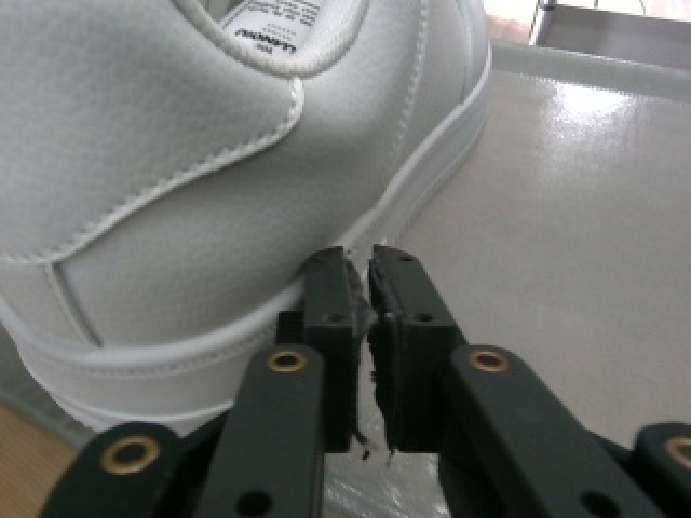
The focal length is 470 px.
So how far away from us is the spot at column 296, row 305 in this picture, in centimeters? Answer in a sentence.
In camera coordinates, the spot at column 296, row 305 has a depth of 10.3 cm.
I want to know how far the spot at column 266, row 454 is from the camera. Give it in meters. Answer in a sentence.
From the viewpoint of this photo, the spot at column 266, row 454 is 0.051 m away.
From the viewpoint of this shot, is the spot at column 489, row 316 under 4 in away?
No.
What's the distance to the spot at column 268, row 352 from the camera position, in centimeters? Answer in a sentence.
The spot at column 268, row 352 is at a depth of 7.1 cm.
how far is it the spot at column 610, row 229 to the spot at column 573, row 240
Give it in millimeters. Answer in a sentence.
From the spot at column 610, row 229 to the spot at column 573, row 240 it is 16 mm.
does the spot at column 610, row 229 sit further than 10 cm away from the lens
Yes.
